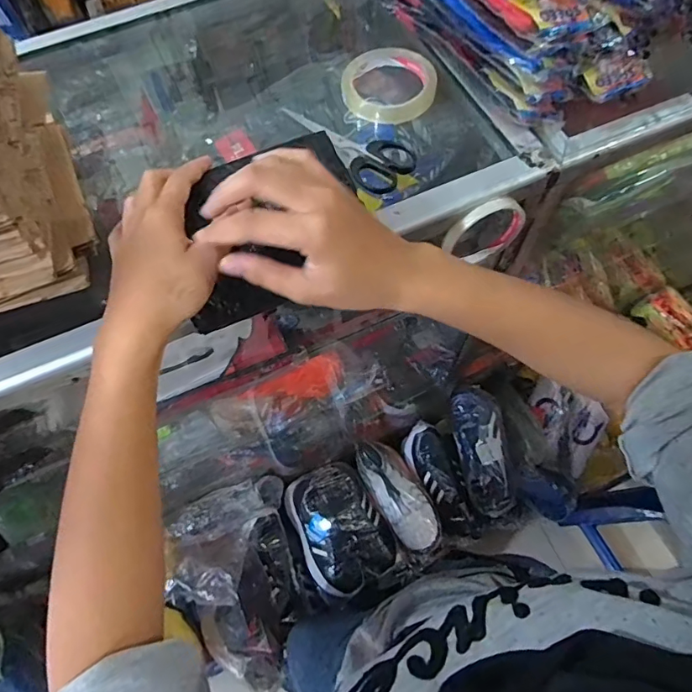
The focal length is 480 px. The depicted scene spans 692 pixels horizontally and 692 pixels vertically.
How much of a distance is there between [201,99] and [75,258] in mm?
1552

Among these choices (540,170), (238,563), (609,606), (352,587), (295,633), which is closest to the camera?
(609,606)

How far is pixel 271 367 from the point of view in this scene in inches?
23.22

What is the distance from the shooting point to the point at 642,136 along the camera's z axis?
0.501m

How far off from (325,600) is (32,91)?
1.021 m

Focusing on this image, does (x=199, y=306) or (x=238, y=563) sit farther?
(x=238, y=563)

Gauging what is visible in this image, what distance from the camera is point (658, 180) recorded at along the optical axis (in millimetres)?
647

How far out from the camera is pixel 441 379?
1.144m

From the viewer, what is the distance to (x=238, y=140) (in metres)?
0.607

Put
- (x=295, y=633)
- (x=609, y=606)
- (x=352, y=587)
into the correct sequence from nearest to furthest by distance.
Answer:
(x=609, y=606) → (x=295, y=633) → (x=352, y=587)

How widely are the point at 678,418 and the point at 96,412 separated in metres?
0.359

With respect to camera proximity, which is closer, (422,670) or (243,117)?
(422,670)

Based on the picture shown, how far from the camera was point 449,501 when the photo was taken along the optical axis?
1.083 meters

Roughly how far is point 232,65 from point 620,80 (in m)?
1.727

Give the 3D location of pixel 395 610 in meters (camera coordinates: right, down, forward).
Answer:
(0.044, 0.237, 0.430)

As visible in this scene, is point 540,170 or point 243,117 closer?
point 540,170

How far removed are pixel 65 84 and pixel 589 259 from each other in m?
1.776

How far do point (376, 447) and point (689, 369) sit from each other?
33.00 inches

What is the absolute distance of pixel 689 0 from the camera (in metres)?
0.480

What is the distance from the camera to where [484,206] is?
1.464ft

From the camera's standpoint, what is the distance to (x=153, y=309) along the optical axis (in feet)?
0.979

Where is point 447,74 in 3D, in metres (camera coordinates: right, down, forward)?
(0.109, -0.292, 0.518)

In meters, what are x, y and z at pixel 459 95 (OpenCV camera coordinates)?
(0.122, -0.269, 0.518)
